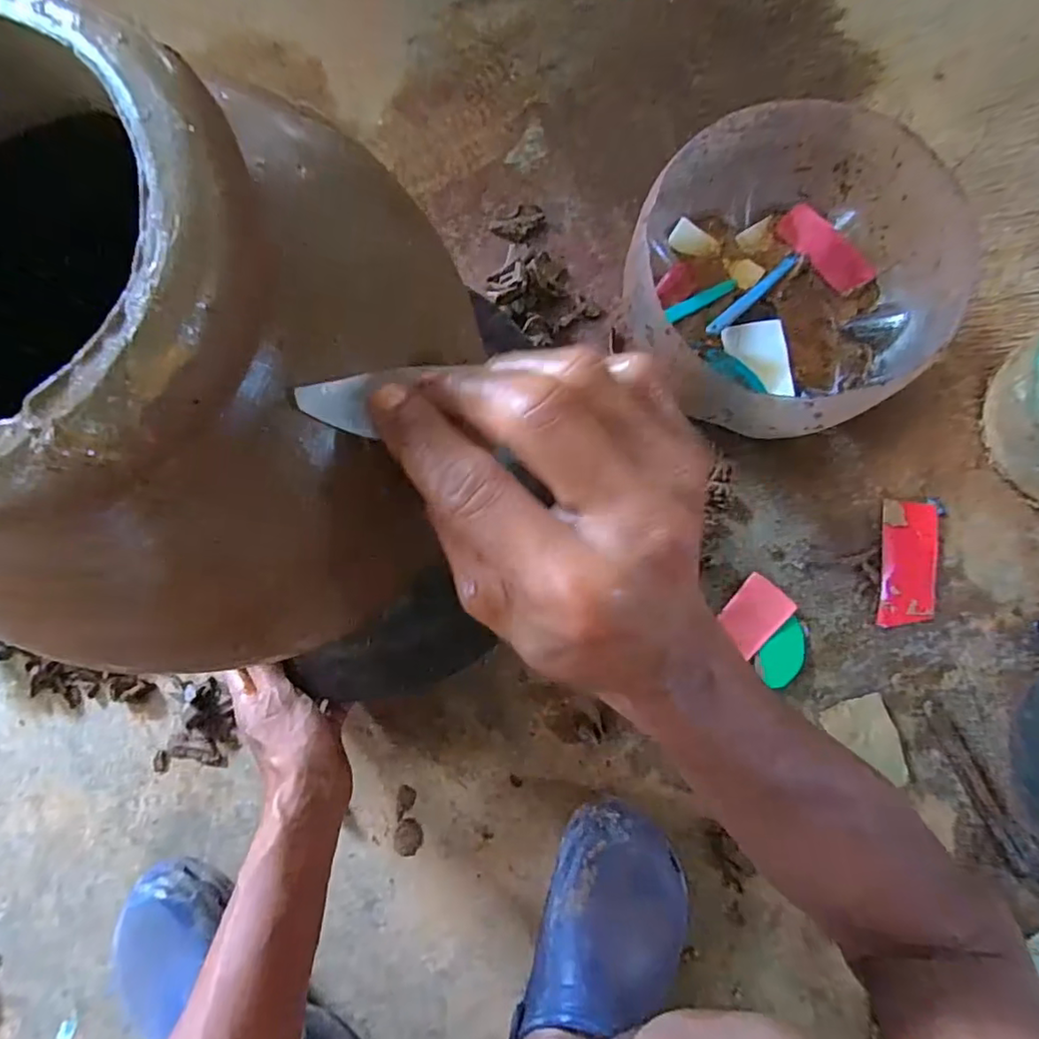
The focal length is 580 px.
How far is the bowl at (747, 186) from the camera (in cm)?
48.8
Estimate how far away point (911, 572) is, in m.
0.507
